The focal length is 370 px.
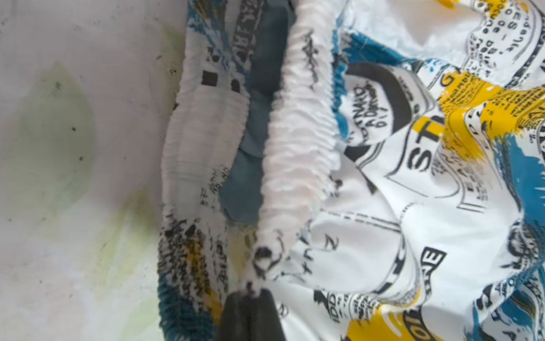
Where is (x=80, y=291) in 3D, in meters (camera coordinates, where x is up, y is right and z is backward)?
(-0.039, -0.068, -0.135)

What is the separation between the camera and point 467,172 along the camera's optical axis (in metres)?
0.197

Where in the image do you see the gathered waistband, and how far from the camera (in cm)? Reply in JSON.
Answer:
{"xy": [298, 128], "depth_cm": 9.5}

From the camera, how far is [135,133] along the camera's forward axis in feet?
0.429

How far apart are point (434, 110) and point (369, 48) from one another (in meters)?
0.038

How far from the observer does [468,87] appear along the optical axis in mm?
201

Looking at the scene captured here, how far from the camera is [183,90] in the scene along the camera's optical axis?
0.421 ft

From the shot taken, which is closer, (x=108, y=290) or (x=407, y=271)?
(x=108, y=290)

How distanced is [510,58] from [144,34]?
19.0cm

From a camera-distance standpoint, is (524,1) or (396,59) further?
(524,1)

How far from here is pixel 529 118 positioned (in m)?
0.240

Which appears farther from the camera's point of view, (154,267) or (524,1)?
(524,1)

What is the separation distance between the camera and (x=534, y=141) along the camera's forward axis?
0.248 meters

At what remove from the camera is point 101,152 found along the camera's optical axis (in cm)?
12.6

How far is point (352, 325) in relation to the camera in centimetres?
17.4

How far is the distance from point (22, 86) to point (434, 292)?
0.669 ft

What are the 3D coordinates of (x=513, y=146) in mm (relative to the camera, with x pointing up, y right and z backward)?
(16, 149, -241)
